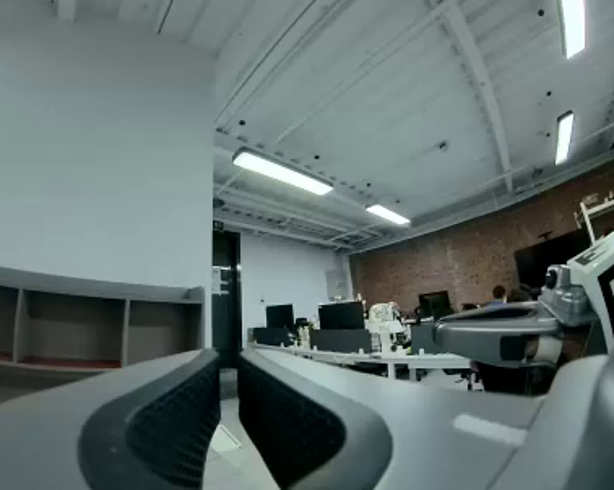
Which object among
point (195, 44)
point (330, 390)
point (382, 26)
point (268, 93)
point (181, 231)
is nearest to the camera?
point (330, 390)

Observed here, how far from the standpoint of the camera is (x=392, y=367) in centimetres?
221.7

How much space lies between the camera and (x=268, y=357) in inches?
3.97

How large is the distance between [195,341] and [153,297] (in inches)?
8.83

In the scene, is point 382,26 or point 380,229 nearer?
point 382,26

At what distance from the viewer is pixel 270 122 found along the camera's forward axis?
7.099ft

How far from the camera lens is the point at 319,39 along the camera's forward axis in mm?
1454

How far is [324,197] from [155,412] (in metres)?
3.851

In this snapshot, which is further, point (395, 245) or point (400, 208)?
point (395, 245)

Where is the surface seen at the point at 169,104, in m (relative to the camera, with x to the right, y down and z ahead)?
(-0.644, -0.718, 0.973)

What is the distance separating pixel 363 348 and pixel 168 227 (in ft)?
7.474

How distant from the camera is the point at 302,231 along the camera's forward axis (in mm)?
4870

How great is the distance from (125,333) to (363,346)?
92.57 inches

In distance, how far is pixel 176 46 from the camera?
111.3cm

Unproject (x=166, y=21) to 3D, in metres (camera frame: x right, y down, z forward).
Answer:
(-0.759, -1.425, 1.006)

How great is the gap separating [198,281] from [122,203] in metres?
0.429

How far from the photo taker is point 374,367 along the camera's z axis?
2.985m

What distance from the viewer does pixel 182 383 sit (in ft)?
0.238

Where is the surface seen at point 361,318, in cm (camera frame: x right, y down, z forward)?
(58.6, 76.6, 263.2)

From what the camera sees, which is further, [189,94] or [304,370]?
[189,94]

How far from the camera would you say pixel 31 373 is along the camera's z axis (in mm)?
372

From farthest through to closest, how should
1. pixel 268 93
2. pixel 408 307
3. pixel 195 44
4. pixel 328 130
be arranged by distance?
pixel 408 307 → pixel 328 130 → pixel 268 93 → pixel 195 44

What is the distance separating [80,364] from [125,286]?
0.968 feet
